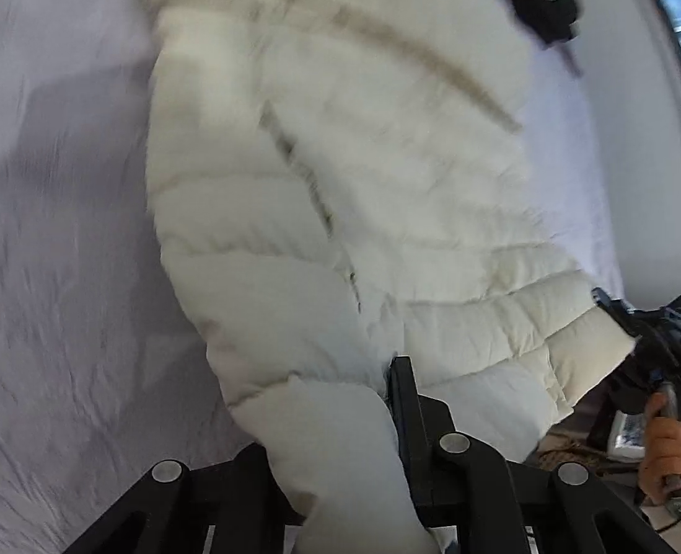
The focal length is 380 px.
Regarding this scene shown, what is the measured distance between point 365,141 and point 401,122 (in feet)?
0.150

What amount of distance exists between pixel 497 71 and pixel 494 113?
0.051 meters

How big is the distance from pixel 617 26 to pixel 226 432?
5.710ft

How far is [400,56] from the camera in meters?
0.268

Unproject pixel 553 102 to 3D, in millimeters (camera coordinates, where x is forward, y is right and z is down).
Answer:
(564, 383, -318)

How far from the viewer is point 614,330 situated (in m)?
0.274

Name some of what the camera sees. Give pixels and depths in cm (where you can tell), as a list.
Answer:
- pale lilac bed sheet (8,192)
- cream quilted puffer jacket (330,143): 22.2 cm

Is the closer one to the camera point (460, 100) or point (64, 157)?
point (64, 157)

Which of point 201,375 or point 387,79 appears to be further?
point 387,79

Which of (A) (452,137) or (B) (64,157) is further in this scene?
(A) (452,137)

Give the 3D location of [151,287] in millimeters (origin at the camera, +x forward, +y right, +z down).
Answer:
(167, -91, 5)

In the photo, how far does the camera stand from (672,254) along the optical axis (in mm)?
968

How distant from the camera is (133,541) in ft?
0.171

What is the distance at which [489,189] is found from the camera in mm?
340

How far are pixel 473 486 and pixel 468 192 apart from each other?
0.952 ft

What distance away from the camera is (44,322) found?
131 mm

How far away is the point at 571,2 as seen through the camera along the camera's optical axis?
564 millimetres

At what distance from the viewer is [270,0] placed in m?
0.200
